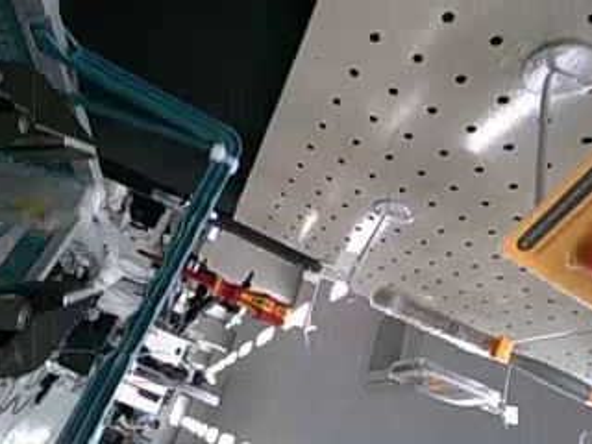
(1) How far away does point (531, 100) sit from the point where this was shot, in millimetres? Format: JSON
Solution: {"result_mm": 246}
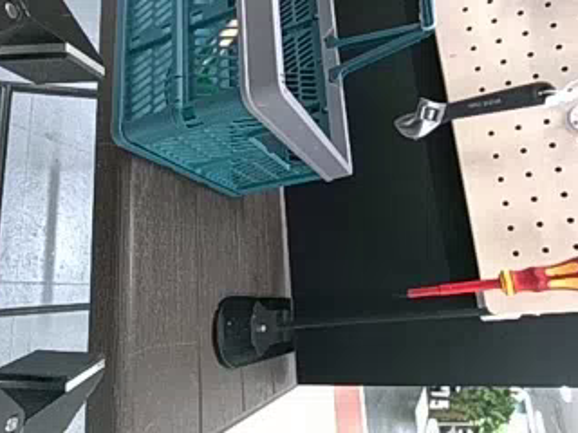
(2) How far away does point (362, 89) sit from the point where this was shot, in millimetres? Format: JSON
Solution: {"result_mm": 579}
